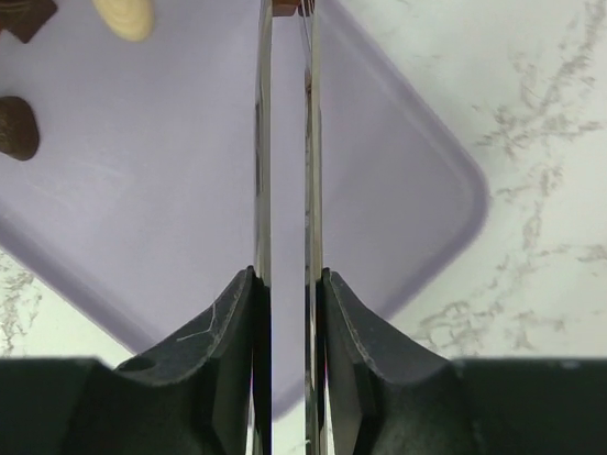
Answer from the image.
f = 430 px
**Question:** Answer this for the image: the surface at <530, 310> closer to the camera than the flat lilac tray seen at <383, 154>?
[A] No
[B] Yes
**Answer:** [A] No

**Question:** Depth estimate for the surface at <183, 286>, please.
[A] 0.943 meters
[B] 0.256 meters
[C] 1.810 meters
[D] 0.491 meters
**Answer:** [B] 0.256 meters

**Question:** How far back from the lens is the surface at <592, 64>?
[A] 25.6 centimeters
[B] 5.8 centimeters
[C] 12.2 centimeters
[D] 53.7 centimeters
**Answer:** [A] 25.6 centimeters

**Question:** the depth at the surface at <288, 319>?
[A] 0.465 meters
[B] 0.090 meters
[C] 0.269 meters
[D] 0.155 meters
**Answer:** [C] 0.269 meters

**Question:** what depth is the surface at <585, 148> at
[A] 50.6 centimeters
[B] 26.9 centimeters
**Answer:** [B] 26.9 centimeters

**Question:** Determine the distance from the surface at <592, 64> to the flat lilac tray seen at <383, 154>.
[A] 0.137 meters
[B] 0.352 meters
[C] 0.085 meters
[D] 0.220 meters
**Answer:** [A] 0.137 meters

